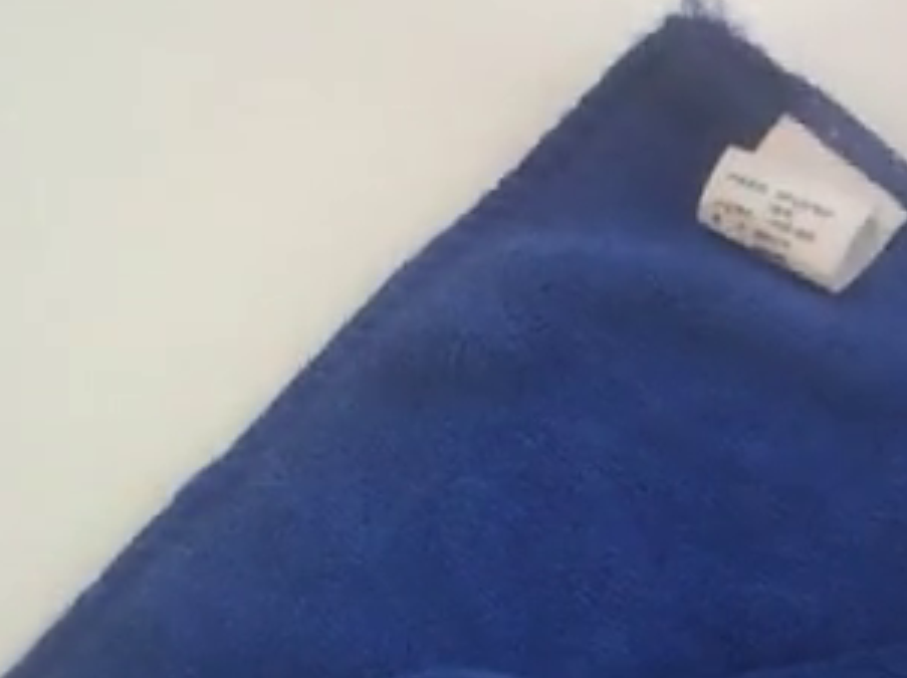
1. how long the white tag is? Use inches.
1.2 in
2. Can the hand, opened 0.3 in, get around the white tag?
no
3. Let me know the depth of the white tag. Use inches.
9.1 in
